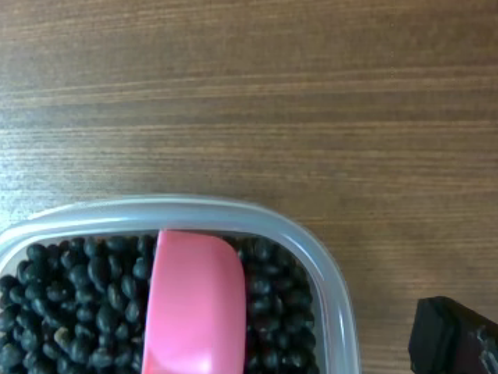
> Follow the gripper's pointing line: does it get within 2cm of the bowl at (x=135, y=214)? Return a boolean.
False
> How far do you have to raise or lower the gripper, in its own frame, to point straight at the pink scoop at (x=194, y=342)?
5cm down
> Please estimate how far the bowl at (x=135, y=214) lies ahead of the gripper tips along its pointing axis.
Approx. 8cm
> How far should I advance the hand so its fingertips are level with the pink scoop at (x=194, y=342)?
Approx. 4cm
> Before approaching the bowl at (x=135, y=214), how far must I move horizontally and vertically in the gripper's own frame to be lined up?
3cm left, then 3cm down
